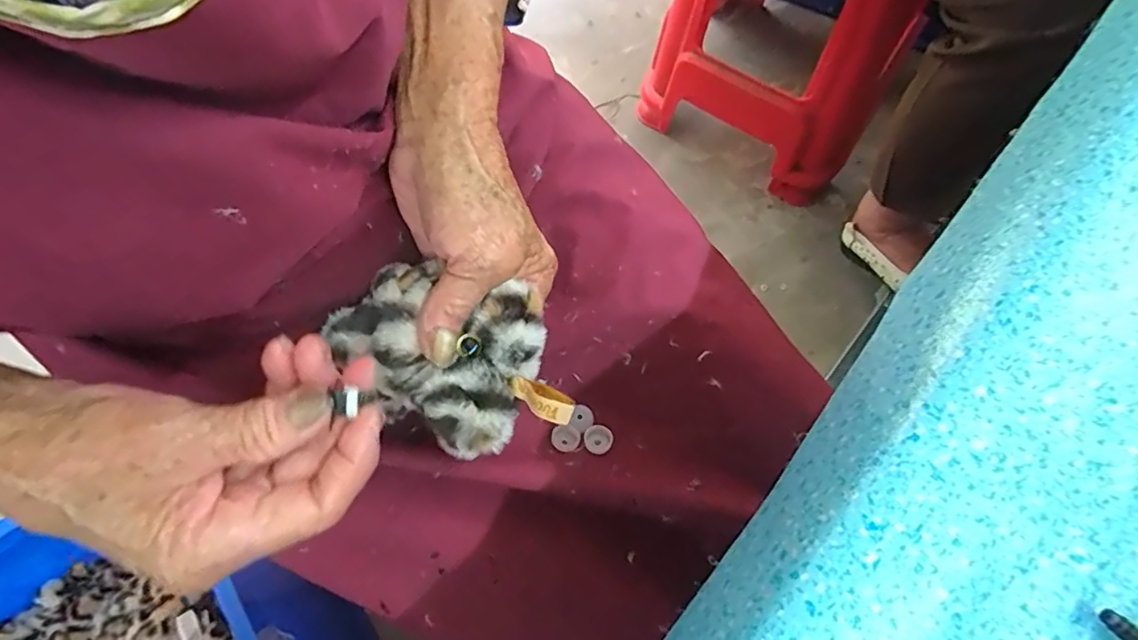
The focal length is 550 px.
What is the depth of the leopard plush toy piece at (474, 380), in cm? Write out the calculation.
Edges: (320, 333), (546, 333)
True size: about 10.7 cm
Size in pixels = 546 - 320 = 226 px
Distance from the camera = focal length * true size / size in pixels = 550 * 10.7 / 226 = 26.0 cm
